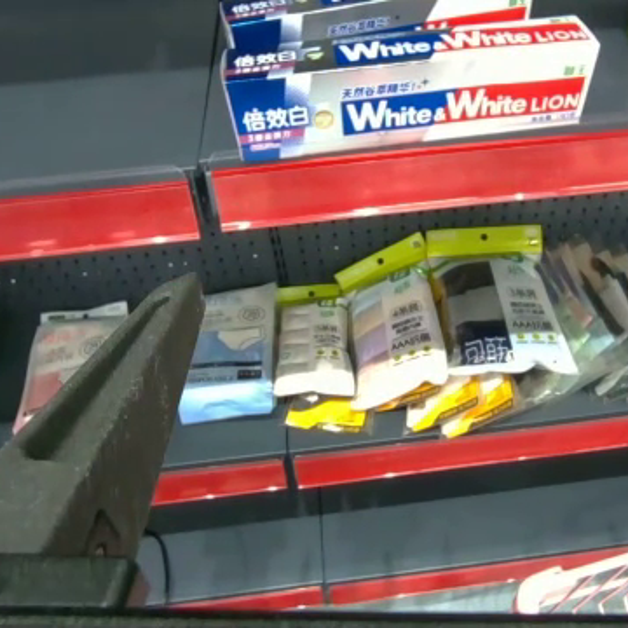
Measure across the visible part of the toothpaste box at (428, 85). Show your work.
Physical span ≈ 22.4 cm
Edges: (231, 107), (593, 68)
Span in the image = √((593 - 231)² + (107 - 68)²) = 364 px
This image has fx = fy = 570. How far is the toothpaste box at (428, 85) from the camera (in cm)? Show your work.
Distance from the camera = focal length × physical span / span in the image = 570 × 22.4 / 364 = 35.1 cm
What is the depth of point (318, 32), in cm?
39.6
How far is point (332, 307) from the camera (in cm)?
78.1
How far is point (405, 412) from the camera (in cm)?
70.2
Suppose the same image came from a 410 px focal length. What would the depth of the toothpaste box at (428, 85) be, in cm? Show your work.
Distance from the camera = focal length × physical span / span in the image = 410 × 22.4 / 364 = 25.2 cm
